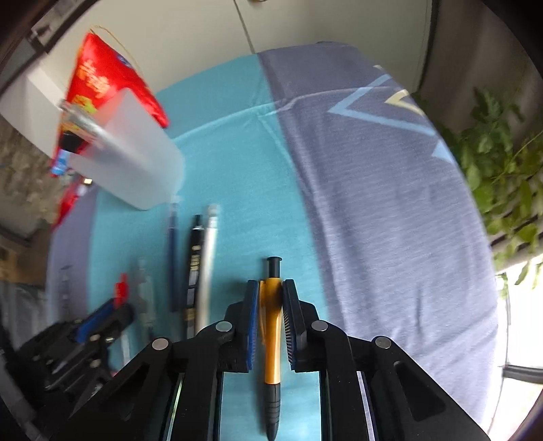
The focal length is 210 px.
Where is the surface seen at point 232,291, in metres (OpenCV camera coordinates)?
(-0.025, 0.040, 0.136)

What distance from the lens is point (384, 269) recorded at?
0.119 m

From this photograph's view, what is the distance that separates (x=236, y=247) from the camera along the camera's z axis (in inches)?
5.74

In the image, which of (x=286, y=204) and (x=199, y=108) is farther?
(x=199, y=108)

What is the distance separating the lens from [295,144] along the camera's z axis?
6.41 inches

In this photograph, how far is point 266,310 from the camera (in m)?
0.118

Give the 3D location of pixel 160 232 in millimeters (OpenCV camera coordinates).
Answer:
(-96, 1, 166)

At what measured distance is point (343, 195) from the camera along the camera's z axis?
14.1 centimetres

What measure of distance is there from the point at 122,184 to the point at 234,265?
0.372 ft

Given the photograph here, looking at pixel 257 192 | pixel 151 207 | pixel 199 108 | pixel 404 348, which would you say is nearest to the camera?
pixel 404 348

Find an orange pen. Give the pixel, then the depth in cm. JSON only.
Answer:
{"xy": [272, 325], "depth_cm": 11.5}

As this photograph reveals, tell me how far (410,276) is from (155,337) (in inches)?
7.62

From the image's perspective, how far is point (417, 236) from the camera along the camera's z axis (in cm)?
11.9

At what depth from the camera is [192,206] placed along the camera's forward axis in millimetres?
166

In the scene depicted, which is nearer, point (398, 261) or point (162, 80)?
point (398, 261)

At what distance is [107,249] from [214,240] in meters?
0.140

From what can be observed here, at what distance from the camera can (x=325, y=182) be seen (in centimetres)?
14.6

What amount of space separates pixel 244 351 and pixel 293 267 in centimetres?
7.2
